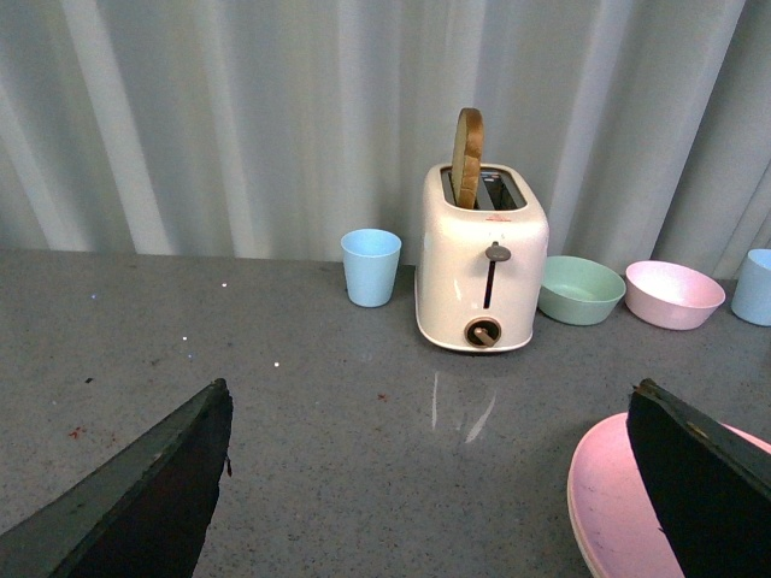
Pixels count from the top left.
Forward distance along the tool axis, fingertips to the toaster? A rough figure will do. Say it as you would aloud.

Thirty-six centimetres.

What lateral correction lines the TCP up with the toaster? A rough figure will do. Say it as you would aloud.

Nine centimetres right.

